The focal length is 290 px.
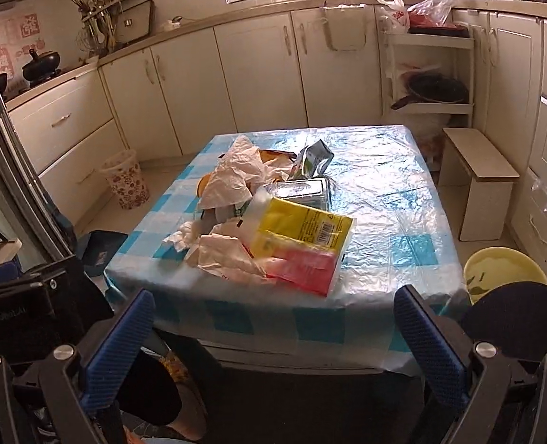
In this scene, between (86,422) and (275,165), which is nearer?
(86,422)

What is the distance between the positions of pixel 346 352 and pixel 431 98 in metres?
1.073

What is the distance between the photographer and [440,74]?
993 mm

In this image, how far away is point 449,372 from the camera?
0.212 feet

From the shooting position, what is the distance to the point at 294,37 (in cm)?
110.5

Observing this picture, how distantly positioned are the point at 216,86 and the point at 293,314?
130.7 cm

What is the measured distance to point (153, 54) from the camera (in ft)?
4.066

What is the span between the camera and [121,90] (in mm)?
1382

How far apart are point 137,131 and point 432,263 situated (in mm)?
1698

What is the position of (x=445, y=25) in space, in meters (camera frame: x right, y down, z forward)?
(0.646, -0.722, 0.765)

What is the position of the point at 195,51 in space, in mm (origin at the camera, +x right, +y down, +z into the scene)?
(-380, -827, 1213)

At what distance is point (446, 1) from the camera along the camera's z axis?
736 mm

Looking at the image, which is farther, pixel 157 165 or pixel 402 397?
pixel 157 165

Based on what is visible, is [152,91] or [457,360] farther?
[152,91]

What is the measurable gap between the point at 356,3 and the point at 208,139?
3.367 ft

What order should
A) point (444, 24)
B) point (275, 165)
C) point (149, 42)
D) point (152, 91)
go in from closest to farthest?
point (275, 165) < point (444, 24) < point (149, 42) < point (152, 91)

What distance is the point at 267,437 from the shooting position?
530 millimetres

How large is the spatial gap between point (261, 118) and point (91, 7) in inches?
62.39

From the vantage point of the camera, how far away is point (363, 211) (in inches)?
16.22

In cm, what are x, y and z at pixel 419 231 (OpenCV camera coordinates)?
(19.3, 1.4, 35.4)

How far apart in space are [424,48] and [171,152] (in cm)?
145.8

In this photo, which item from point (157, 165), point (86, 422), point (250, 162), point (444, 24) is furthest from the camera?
point (157, 165)

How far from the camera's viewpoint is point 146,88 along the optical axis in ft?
4.493
